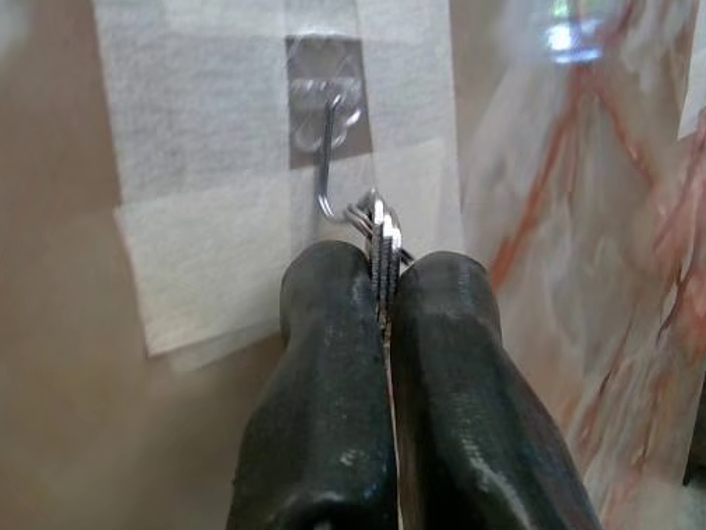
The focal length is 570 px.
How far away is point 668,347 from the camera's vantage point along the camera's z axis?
0.385 meters

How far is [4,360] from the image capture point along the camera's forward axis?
0.264 ft

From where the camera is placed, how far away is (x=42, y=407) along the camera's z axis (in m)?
0.086

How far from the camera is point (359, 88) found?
11.7 centimetres

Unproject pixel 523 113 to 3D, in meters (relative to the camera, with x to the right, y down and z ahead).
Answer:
(0.050, -0.045, 0.169)

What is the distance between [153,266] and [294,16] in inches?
2.00

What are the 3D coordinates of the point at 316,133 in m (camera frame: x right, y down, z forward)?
(-0.007, -0.026, 0.111)

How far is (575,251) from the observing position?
8.84 inches

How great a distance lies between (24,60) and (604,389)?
300mm

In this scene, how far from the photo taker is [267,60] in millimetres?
100

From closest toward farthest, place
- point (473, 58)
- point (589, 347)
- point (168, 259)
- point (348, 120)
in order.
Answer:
1. point (168, 259)
2. point (348, 120)
3. point (473, 58)
4. point (589, 347)

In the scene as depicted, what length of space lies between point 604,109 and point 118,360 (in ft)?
0.625

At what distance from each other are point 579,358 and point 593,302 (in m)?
0.026

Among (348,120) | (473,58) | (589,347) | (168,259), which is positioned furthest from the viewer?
(589,347)

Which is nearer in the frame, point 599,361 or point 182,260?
point 182,260

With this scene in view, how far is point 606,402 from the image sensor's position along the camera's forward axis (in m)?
0.308

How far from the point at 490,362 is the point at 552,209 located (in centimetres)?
14.5

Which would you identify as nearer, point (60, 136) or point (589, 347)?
point (60, 136)

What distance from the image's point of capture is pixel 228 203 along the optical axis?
0.100 metres

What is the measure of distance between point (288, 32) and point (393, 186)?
1.72 inches

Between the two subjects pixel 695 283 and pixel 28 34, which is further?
pixel 695 283

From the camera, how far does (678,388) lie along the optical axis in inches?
17.64

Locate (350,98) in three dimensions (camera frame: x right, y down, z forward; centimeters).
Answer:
(-0.1, -3.4, 11.6)
